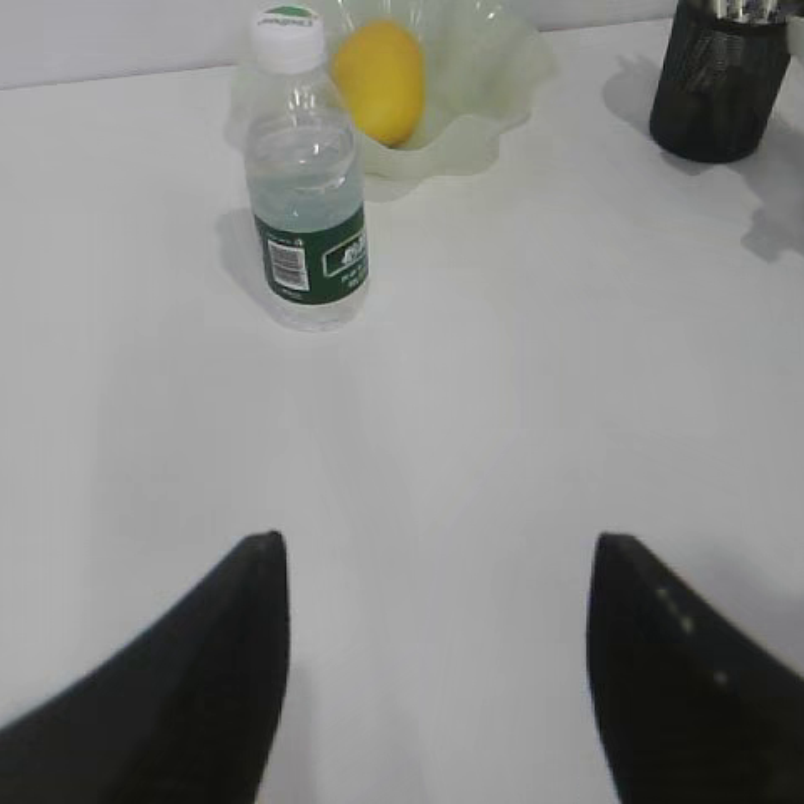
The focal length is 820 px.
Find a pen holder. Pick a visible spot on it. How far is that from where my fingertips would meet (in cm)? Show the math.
Where the fingertips would meet: at (438, 615), depth ≈ 12.0 cm
Pen holder: at (726, 66), depth ≈ 51.9 cm
Ahead = object depth − fingertip depth = 51.9 − 12.0 = 39.9 cm
Right of the fingertips ≈ 18.9 cm
Down from the fingertips ≈ -22.6 cm
Straight-line distance = √(ahead² + right² + down²) = √(39.9² + 18.9² + (-22.6)²) = 49.6 cm
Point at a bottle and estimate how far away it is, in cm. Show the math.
Pixel: (302, 143)
Opposite edges: (247, 174), (359, 162)
Span in pixels = √((359 − 247)² + (174 − 162)²) = 113 px
True span ≈ 5.5 cm
Distance from the camera = focal length × true span ÷ span in pixels = 820 × 5.5 ÷ 113 = 39.9 cm
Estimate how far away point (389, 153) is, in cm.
50.8
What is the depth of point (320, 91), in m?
0.391
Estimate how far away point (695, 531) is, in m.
0.392
